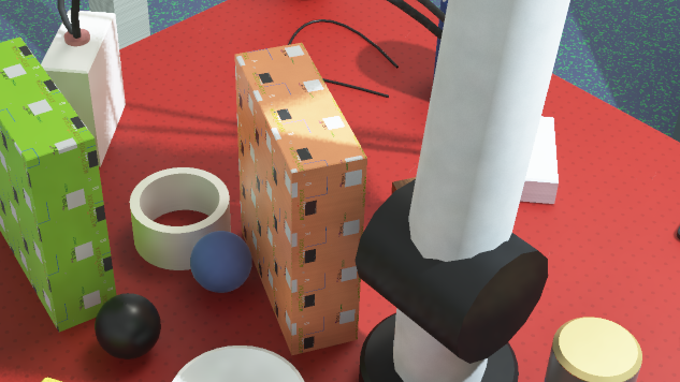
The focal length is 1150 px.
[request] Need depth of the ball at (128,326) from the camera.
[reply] 968 millimetres.
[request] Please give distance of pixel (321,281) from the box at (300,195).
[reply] 102 millimetres.
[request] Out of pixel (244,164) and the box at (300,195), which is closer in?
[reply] The box at (300,195).
